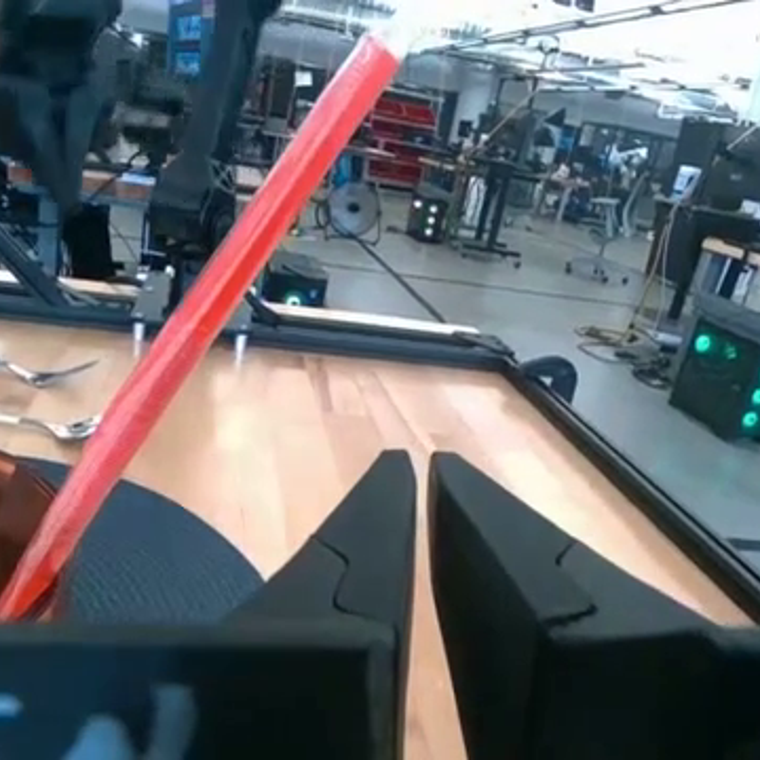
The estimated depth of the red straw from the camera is 0.09 m.
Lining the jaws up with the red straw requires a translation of 0.01 m left and 0.06 m up.
